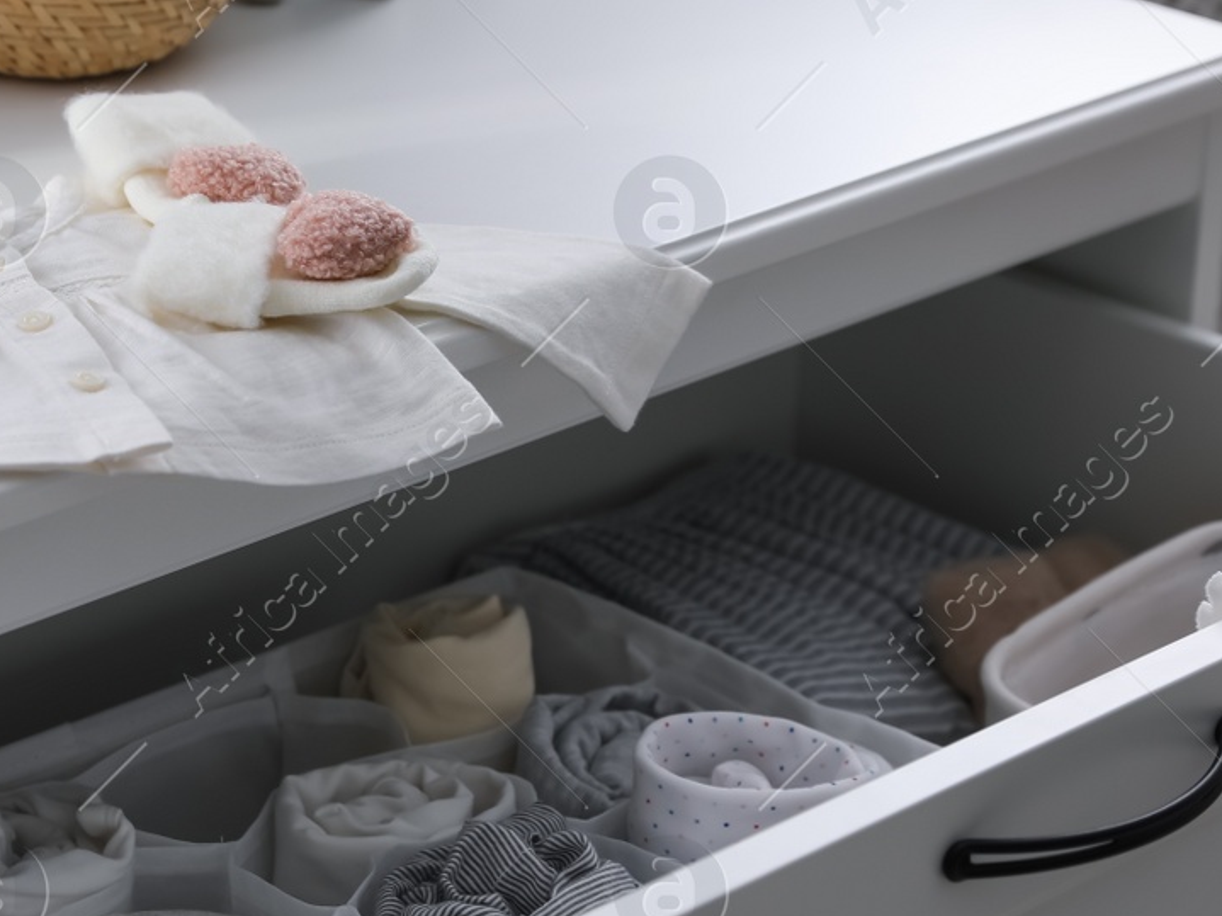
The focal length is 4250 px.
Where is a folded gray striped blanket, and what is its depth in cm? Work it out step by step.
Pixel: (775, 580)
Edges: (488, 548), (971, 711)
Span in pixels = √((971 - 488)² + (711 - 548)²) = 510 px
Real span ≈ 19.3 cm
Distance = focal length × real span / span in pixels = 4250 × 19.3 / 510 = 160.8 cm
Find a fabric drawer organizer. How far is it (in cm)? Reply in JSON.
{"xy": [216, 862], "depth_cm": 138.3}
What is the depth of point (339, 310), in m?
1.290
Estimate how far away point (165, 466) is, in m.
1.225
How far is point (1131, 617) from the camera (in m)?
1.517
